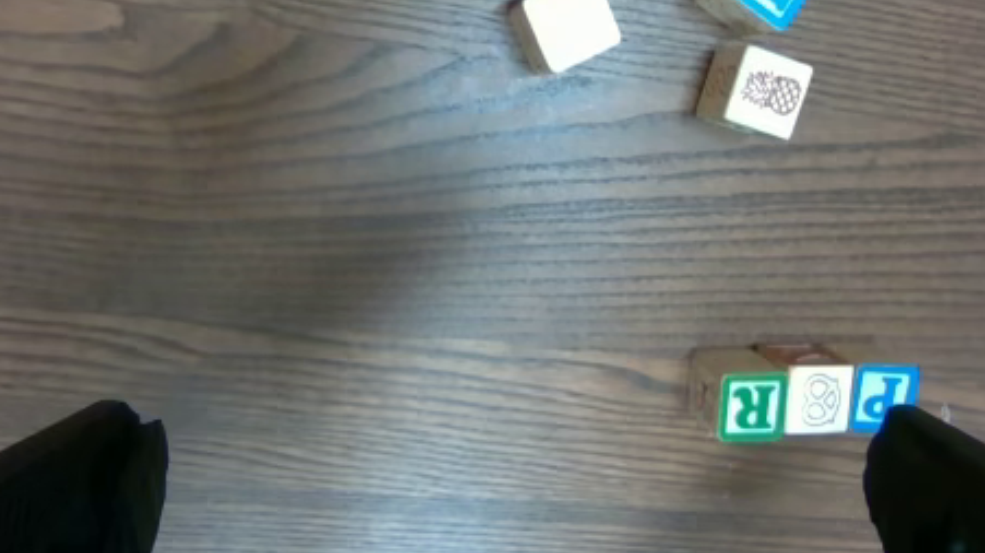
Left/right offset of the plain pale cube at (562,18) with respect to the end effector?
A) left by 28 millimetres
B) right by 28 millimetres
B) right by 28 millimetres
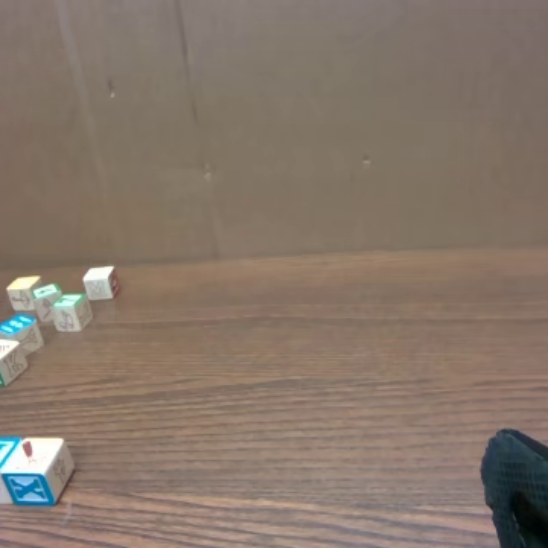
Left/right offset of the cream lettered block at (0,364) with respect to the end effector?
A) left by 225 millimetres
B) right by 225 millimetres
A) left by 225 millimetres
